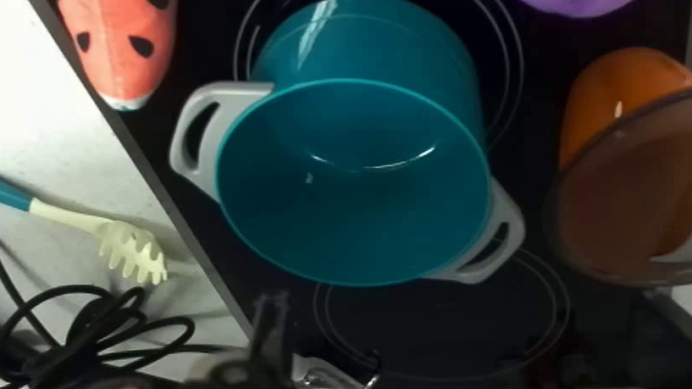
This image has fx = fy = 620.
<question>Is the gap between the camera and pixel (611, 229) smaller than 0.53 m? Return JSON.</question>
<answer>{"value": true}</answer>
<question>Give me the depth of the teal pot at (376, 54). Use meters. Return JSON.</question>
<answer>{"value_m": 0.228}</answer>
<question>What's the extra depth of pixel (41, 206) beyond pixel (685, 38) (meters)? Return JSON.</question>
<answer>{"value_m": 0.111}</answer>
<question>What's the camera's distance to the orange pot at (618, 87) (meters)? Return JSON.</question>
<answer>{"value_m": 0.254}</answer>
